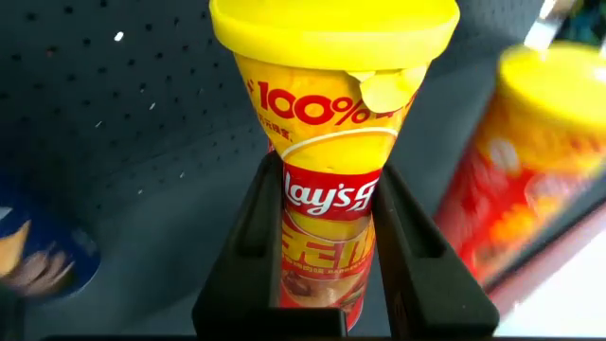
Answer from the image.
1. Tell me which of the surface at (451, 158) and the surface at (51, 290) sits nearer to the lens. Use a full sentence.
In the comparison between the surface at (451, 158) and the surface at (51, 290), the closer to the camera is the surface at (51, 290).
2. From the camera, how far is the surface at (174, 88)? No need to be exact. Use a full sentence.
As far as I can tell, the surface at (174, 88) is 331 mm from the camera.
3. How much more distant from the viewpoint is the surface at (63, 269) than the surface at (544, 187)? No need to be exact. Use a full sentence.
The range offset of the surface at (63, 269) beyond the surface at (544, 187) is 108 mm.
4. what depth is the surface at (154, 198) at
No need to be exact. Use a full sentence.
The depth of the surface at (154, 198) is 382 mm.
5. the depth at the surface at (535, 278)? No need to be exact. Use a full sentence.
The camera's distance to the surface at (535, 278) comes out to 309 mm.
6. Estimate the distance that separates the surface at (174, 88) and the surface at (154, 198). No need to be exact. Use a full sentence.
The straight-line distance between the surface at (174, 88) and the surface at (154, 198) is 142 mm.
